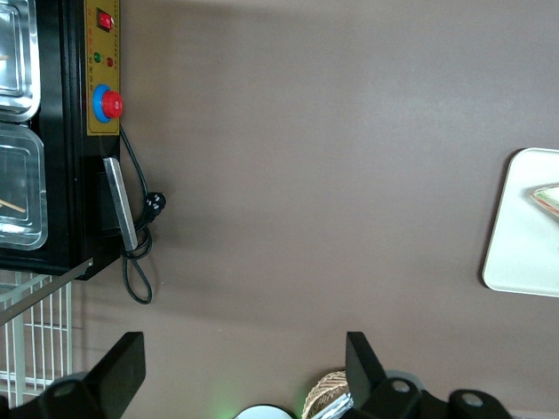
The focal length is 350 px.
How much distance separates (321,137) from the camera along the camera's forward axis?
1.849 feet

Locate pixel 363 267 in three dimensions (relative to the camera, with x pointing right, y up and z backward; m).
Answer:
(0.149, -0.103, -0.605)

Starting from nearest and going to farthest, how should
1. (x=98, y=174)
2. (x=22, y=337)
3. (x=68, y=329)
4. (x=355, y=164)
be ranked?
1. (x=98, y=174)
2. (x=355, y=164)
3. (x=22, y=337)
4. (x=68, y=329)

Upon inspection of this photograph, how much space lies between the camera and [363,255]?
0.601m

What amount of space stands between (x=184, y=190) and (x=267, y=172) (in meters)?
0.148

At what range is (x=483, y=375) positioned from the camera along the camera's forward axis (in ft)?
2.077

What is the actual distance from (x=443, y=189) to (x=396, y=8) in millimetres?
291

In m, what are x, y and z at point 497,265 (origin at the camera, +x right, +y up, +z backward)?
(0.375, -0.097, -0.586)

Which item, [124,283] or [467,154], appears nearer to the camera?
[467,154]

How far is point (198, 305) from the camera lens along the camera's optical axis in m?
0.646

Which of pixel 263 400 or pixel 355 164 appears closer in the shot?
pixel 355 164

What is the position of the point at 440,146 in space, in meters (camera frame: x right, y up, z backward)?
(0.260, 0.101, -0.554)

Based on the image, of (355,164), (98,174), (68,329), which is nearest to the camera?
(98,174)

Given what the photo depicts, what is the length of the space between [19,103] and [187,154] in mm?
230

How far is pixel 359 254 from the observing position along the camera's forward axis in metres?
0.601

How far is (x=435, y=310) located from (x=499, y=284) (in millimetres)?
116

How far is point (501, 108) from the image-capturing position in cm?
53.6

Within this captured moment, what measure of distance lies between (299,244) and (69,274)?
35.0cm

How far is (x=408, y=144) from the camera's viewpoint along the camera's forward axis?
55.6 centimetres

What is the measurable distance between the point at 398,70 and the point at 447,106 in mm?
96

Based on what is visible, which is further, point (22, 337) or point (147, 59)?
point (22, 337)

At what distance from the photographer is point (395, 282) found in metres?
0.608

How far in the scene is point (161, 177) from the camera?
0.597 meters
